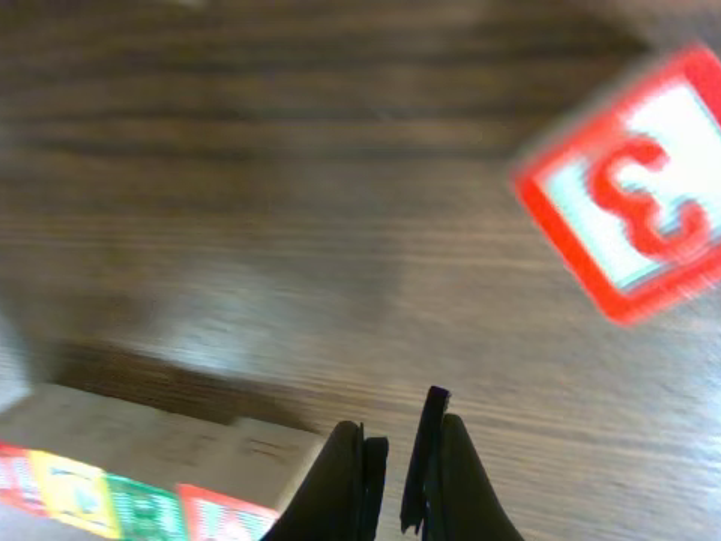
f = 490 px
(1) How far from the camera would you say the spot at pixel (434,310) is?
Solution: approx. 12.2 cm
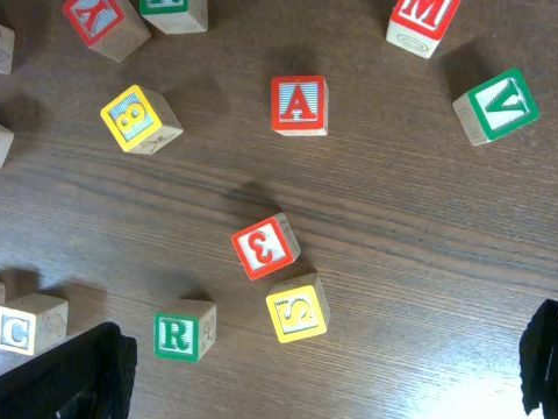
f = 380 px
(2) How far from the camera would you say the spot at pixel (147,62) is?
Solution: approx. 26.2 cm
